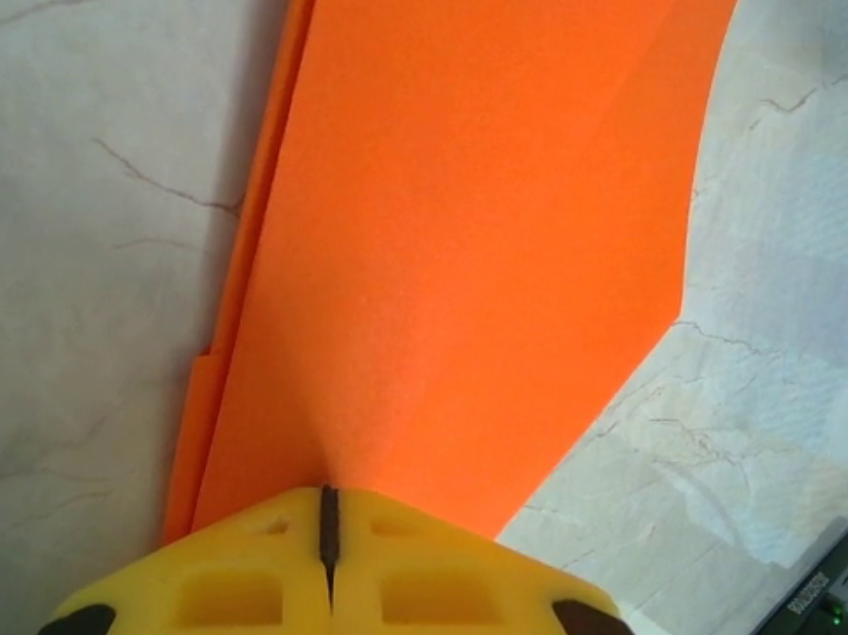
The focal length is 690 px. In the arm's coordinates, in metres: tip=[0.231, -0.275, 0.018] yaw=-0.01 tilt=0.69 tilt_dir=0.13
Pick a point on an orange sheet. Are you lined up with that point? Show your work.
Orange sheet: at (476, 162)
Where the gripper would land if lowered vertically: (315, 518)
Error right in the image ≈ 0.024 m
Error up in the image ≈ 0.047 m
Image right, in the arm's axes = (cos(yaw), sin(yaw)) = (cos(-0.01), sin(-0.01)) = (1.000, -0.010)
Image up, in the arm's axes = (-sin(yaw), cos(yaw)) = (0.010, 1.000)
Move = error right × image right + error up × image up = 0.024 × (1.000, -0.010) + 0.047 × (0.010, 1.000) = (0.024, 0.047) m
New position = tip + move = (0.231, -0.275) + (0.024, 0.047) = (0.255, -0.228) m
Length of the move = √(0.024² + 0.047²) = 0.053 m
Lined up (within 0.02 m)? 0.053 ≥ 0.02, so no
